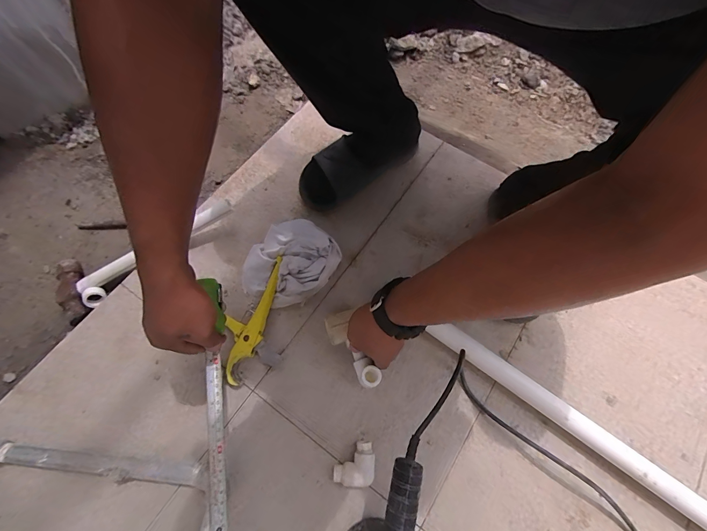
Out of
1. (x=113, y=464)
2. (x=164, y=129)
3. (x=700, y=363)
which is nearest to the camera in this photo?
(x=164, y=129)

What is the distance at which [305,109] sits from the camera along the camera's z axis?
72.9 centimetres

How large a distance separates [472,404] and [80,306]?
26.75 inches

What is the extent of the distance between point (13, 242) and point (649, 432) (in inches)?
46.71

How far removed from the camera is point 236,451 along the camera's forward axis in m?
0.479

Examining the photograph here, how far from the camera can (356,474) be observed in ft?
1.463

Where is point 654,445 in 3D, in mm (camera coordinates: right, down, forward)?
(454, 271, 495)

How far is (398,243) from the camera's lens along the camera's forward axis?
61.5 centimetres

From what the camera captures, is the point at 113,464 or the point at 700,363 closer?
the point at 113,464

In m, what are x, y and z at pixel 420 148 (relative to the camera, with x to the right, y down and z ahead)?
(0.140, -0.246, 0.690)

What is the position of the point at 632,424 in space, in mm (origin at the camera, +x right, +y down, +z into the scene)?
(429, 245, 506)

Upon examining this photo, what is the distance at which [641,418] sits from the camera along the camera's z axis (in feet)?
1.671

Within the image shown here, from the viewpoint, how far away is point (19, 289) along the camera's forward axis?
2.043 feet

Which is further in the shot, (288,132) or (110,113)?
(288,132)

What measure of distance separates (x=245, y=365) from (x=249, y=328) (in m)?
0.062

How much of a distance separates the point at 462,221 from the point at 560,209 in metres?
0.426

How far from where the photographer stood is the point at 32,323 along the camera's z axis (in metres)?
0.598

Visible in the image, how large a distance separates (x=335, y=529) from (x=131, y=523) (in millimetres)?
284

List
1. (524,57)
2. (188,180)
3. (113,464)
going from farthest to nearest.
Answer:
(524,57), (113,464), (188,180)

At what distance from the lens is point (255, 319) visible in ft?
1.698

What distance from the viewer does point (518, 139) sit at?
2.506 feet

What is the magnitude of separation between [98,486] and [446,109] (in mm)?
970

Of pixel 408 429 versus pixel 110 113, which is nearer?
pixel 110 113
